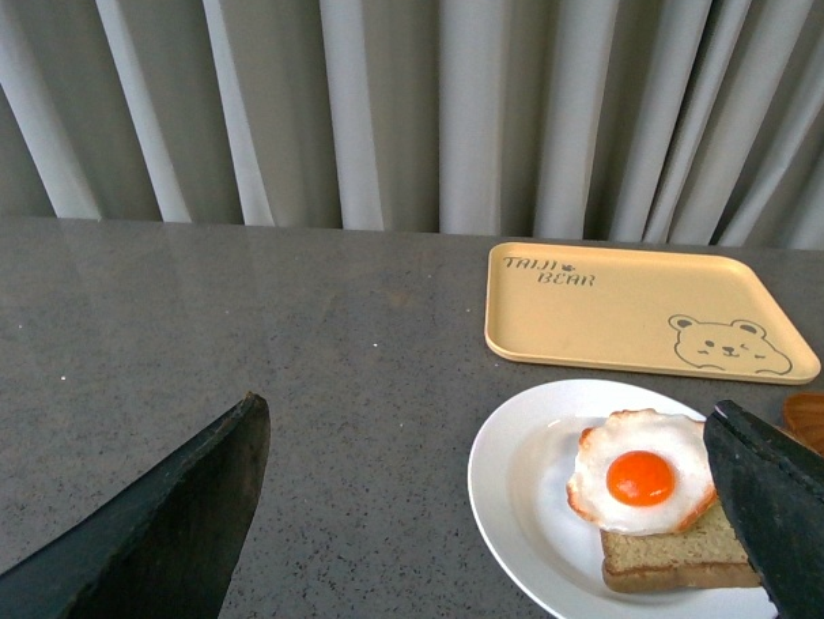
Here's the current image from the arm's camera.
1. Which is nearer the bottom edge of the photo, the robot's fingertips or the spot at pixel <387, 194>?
The robot's fingertips are closer to the bottom edge than the spot at pixel <387, 194>.
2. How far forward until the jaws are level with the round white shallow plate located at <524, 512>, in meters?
Roughly 0.16 meters ahead of the tips.
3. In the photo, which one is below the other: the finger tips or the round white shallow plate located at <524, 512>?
In the photo, the round white shallow plate located at <524, 512> is below the finger tips.
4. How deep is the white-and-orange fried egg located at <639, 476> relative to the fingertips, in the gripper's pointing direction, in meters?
It's 0.16 meters.
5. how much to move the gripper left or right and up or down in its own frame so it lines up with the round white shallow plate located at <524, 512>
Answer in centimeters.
The gripper should go 5 centimeters right and 23 centimeters down.
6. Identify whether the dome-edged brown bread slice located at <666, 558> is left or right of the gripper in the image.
From what I can see, right.
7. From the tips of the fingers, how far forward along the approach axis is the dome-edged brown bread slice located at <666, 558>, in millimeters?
That'd be 116 millimeters.
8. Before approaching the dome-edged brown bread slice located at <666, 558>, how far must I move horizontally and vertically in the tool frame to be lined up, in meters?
Shift 0.12 meters right and 0.21 meters down.
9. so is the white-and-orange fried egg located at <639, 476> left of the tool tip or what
No
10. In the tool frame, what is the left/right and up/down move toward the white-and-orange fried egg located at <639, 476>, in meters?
It's 0.12 meters right and 0.19 meters down.
